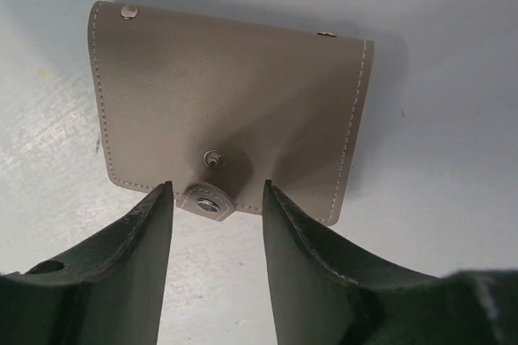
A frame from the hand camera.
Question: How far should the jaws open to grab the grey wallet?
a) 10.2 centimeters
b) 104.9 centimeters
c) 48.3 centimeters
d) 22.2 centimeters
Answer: a

